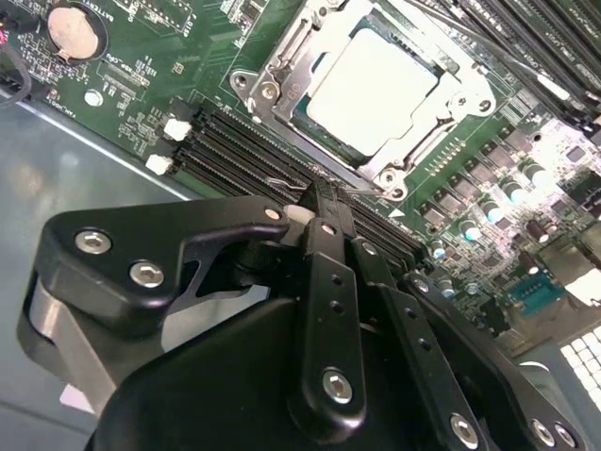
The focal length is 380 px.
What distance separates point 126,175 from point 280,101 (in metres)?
0.085

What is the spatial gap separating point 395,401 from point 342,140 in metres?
0.121

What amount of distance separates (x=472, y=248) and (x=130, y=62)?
0.197 meters

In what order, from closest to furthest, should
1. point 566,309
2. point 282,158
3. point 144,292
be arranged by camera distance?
point 144,292, point 282,158, point 566,309

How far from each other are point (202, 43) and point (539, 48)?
0.457 ft

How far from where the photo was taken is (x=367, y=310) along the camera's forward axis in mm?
102

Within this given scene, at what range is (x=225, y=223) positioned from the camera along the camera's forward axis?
9.6cm

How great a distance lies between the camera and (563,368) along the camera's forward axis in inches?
7.61

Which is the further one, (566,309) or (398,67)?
(566,309)

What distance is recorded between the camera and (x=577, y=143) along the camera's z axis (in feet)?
0.573

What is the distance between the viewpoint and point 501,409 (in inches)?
3.30

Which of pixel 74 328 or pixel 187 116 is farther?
pixel 187 116

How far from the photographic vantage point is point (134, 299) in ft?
0.211

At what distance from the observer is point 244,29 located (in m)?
0.153

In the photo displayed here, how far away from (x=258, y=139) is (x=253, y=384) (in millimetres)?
132

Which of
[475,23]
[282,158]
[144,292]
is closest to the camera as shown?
[144,292]

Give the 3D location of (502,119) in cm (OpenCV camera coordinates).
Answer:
(9.2, -4.8, 16.9)

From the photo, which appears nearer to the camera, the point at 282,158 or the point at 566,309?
the point at 282,158

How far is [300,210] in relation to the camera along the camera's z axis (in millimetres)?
130

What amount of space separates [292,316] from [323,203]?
2.49 inches

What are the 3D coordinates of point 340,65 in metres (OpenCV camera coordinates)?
(0.016, -0.065, 0.152)

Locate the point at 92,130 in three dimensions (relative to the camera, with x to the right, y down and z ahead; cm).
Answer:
(-10.1, -4.6, 18.1)

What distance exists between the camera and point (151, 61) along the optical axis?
161 mm
